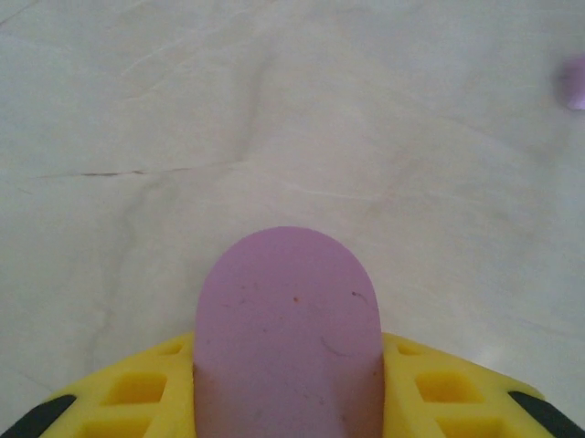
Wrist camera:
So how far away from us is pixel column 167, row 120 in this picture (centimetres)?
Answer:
11.5 cm, roughly.
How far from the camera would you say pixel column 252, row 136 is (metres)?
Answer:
Maybe 0.118 m.
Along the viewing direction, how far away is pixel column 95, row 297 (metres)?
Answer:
The depth is 0.104 m.
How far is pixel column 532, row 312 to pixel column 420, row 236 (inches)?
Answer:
About 1.9 in.
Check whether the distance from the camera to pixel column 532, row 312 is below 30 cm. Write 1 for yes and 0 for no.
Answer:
1
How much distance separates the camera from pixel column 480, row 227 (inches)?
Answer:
Approximately 4.9 in.
